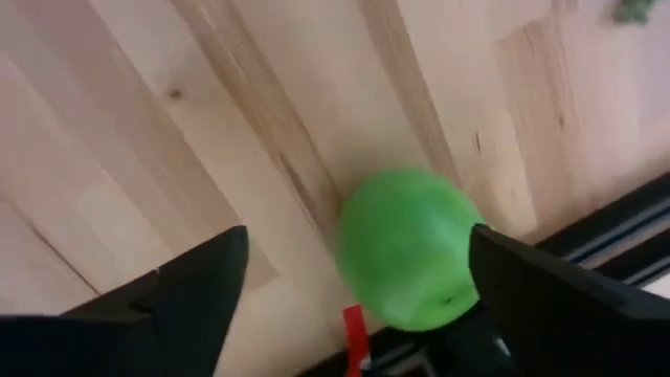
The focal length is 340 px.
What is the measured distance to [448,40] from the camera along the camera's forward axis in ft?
0.600

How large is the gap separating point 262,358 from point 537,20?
26.9 centimetres

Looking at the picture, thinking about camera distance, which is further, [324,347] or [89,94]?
[324,347]

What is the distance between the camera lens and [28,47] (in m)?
0.150

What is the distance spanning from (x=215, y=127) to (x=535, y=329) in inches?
6.29

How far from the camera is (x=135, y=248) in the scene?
0.191m

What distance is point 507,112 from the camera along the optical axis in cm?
20.3

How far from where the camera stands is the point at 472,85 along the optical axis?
195 mm

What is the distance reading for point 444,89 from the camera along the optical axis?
0.193 meters

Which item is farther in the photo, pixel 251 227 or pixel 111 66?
pixel 251 227

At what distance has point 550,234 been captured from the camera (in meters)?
0.241

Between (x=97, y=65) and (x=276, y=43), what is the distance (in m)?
0.084

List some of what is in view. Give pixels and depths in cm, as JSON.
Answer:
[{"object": "green apple", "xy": [408, 250], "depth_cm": 16.1}]

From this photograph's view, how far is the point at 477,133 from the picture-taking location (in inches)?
8.06

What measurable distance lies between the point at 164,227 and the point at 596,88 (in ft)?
0.896

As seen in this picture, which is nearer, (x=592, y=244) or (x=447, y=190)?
(x=447, y=190)

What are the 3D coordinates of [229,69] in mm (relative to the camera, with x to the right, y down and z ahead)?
(-51, -59, 168)

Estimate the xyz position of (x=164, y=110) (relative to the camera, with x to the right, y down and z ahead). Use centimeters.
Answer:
(-8.3, -3.9, 16.8)
